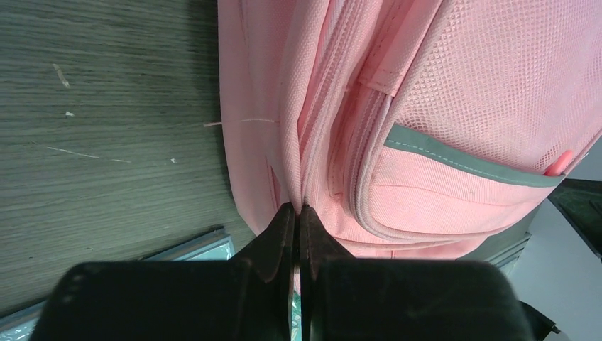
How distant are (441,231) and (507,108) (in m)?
0.086

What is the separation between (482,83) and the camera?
0.410 ft

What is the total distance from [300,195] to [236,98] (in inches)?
2.62

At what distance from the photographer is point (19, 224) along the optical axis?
0.156m

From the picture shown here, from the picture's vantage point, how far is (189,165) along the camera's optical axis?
19.2 centimetres

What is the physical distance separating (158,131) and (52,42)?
2.35 inches

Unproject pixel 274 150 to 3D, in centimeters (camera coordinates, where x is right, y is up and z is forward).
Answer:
(-1.1, 0.9, 12.8)

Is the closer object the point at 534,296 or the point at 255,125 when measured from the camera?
the point at 255,125

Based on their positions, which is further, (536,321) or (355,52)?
(536,321)

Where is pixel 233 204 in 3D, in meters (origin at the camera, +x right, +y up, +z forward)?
(-0.050, -0.024, 0.224)

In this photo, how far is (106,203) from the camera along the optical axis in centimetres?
17.5

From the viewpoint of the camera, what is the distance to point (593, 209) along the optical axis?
270 mm

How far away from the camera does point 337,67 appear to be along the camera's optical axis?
0.353ft

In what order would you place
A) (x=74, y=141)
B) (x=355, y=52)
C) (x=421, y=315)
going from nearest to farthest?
(x=421, y=315) → (x=355, y=52) → (x=74, y=141)

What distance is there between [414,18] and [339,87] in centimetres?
3.4

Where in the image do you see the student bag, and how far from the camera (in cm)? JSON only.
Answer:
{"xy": [454, 92], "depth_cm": 12.4}

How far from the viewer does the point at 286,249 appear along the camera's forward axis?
0.088 m

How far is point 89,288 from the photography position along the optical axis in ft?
0.106
